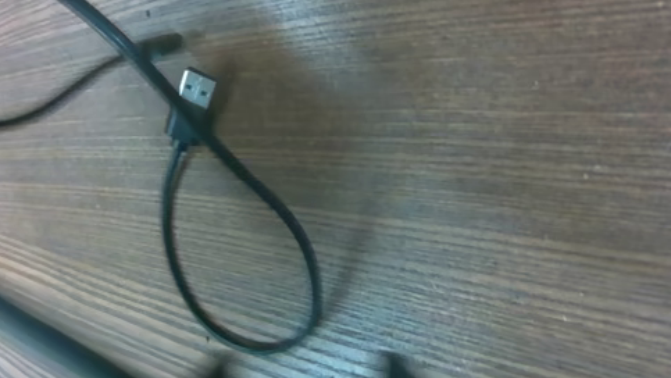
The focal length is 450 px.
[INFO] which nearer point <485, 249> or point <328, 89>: Point <485, 249>
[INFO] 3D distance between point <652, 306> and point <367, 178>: 82 millimetres
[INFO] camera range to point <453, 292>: 135 millimetres
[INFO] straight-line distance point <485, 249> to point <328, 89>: 71 millimetres
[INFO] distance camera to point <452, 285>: 135 millimetres
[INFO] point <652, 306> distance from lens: 111 millimetres
